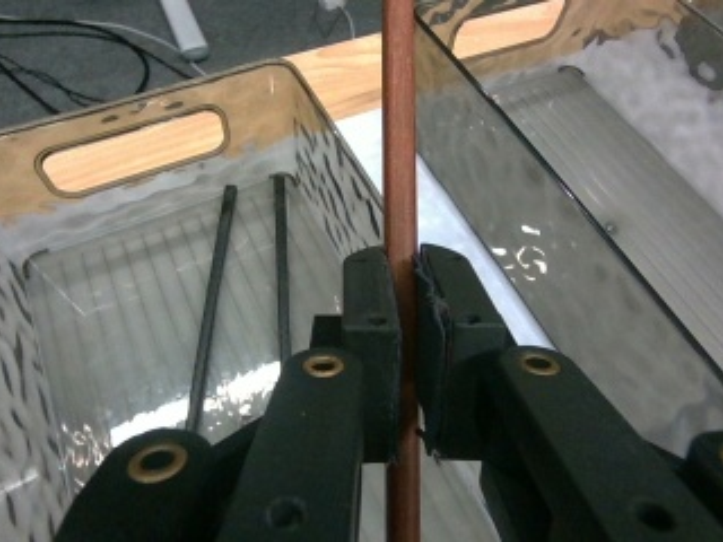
how much further back is the spot at pixel 527,91 compared to the reddish-brown chopstick seen at 398,136
Options: 237 millimeters | 119 millimeters
Answer: 237 millimeters
depth check: the spot at pixel 120,111 beyond the spot at pixel 91,224?
Options: No | Yes
Answer: No
Work out which of the spot at pixel 170,165 and the spot at pixel 584,44 is closer to the camera.
Options: the spot at pixel 584,44 | the spot at pixel 170,165
Answer: the spot at pixel 170,165
What's the distance from my viewpoint to the spot at pixel 355,91?
Options: 759 millimeters | 1615 millimeters | 357 millimeters
Answer: 357 millimeters
For this image, determine the depth of the spot at pixel 19,37.
Options: 313 millimeters | 631 millimeters | 1272 millimeters
Answer: 1272 millimeters
